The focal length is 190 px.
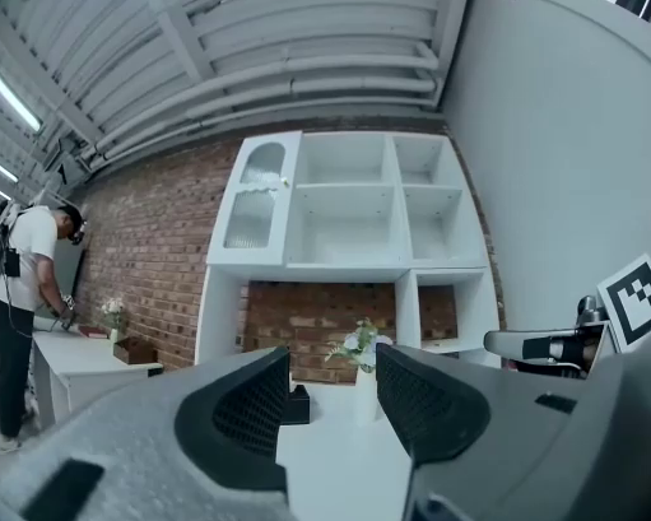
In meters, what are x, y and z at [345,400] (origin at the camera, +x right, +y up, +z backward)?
(0.074, -0.523, -0.631)

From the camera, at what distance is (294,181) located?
27.60 inches

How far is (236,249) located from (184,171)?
124.1cm

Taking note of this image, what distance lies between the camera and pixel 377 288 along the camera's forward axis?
2.775 feet

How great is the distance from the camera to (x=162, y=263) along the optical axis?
1.02m

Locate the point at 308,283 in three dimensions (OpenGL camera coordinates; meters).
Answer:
(-0.076, -0.107, -0.885)

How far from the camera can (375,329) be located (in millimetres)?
619

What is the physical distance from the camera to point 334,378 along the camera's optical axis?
0.75 m

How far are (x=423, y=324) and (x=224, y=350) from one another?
840 millimetres

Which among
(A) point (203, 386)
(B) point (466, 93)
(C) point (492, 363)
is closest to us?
(A) point (203, 386)

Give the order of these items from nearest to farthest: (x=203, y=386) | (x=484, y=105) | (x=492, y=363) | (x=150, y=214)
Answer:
(x=203, y=386) < (x=492, y=363) < (x=484, y=105) < (x=150, y=214)

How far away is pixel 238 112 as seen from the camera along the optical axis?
118.0cm

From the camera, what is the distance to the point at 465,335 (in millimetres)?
629

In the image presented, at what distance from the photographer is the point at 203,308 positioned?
0.59m

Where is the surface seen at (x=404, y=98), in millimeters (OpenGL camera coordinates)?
(554, 1134, -1043)

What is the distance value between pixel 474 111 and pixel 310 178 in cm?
109.1

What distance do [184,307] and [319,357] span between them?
0.77 metres

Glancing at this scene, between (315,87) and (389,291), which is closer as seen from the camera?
(389,291)

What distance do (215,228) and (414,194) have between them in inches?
30.38

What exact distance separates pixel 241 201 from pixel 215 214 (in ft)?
1.69

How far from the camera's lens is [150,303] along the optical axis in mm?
943

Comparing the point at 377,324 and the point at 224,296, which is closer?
the point at 224,296

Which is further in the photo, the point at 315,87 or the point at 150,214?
the point at 150,214
